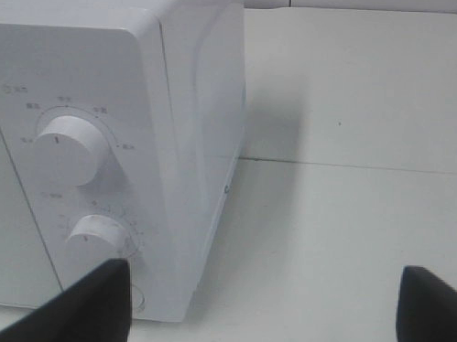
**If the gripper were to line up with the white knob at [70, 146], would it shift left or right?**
left

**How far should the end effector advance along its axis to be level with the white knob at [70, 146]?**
0.137m

